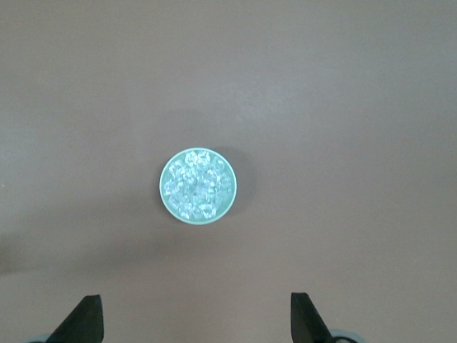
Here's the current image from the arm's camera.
Projected onto the approach axis, the distance from the fingertips to the ice comes to 42cm.
Looking through the camera, the dish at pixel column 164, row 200 is about 56cm away.
From the hand's current position, the dish is to the left.
